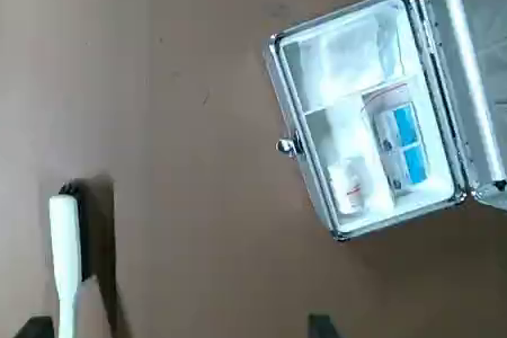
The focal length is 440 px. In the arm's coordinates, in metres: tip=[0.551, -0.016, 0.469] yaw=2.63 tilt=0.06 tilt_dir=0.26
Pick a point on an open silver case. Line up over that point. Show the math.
Open silver case: pixel (377, 108)
Spot straight below the gripper: (218, 152)
Offset right in the image ≈ 0.188 m
Offset up in the image ≈ 0.063 m
Image right, in the arm's axes = (cos(yaw), sin(yaw)) = (cos(2.63), sin(2.63)) = (-0.872, 0.490)
Image up, in the arm's axes = (-sin(yaw), cos(yaw)) = (-0.490, -0.872)
Move = offset right × image right + offset up × image up = 0.188 × (-0.872, 0.490) + 0.063 × (-0.490, -0.872) = (-0.195, 0.037) m
New position = tip + move = (0.551, -0.016) + (-0.195, 0.037) = (0.356, 0.021) m
Length of the move = √((-0.195)² + 0.037²) = 0.198 m
Lined up to begin with (within 0.02 m)? 0.198 ≥ 0.02, so no
